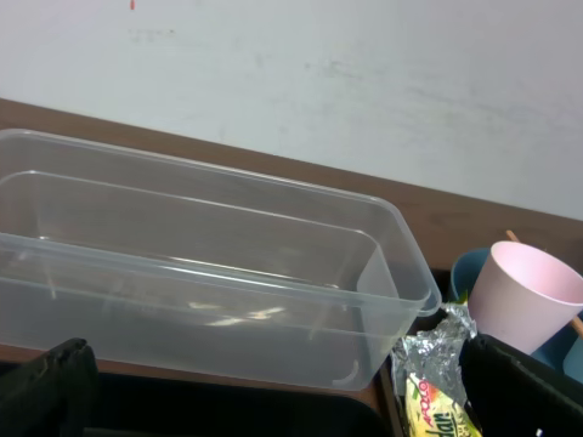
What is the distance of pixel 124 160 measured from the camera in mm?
307

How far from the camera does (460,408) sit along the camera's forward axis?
0.271m

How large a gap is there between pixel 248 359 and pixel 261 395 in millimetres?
41

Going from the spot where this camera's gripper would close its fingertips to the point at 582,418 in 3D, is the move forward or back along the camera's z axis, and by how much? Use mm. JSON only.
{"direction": "back", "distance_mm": 33}

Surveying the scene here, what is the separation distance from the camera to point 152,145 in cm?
54.9

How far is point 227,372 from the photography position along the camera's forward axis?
0.264 m

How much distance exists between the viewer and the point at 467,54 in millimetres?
539

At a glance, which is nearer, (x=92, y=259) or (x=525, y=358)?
(x=525, y=358)

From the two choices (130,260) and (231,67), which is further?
(231,67)

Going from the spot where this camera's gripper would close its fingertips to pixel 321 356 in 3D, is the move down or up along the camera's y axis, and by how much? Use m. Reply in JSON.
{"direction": "down", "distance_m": 0.055}

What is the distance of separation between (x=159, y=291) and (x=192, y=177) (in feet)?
0.405

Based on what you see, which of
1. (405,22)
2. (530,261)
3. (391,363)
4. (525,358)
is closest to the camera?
(525,358)

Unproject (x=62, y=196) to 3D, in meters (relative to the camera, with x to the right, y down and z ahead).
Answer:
(-0.190, -0.019, 0.319)

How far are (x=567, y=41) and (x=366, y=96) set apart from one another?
0.269 metres

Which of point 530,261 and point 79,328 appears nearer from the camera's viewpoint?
point 79,328

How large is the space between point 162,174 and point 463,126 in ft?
1.530

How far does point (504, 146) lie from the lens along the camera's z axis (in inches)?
24.01

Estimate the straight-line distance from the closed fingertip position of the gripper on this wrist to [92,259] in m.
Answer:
0.144

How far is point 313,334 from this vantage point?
241 millimetres

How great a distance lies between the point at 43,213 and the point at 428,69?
0.500 meters

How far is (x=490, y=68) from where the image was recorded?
550 millimetres

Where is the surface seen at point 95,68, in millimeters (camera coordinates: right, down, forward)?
(-278, -212, 545)

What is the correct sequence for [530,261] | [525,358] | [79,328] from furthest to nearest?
[530,261] → [79,328] → [525,358]

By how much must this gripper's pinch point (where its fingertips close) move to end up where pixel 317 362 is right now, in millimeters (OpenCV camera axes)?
(22, 61, 165)

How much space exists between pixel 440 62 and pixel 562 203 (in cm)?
33.2

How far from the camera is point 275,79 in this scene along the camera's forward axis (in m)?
0.555

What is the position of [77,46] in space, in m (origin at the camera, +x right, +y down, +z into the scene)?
(-0.296, -0.237, 0.529)
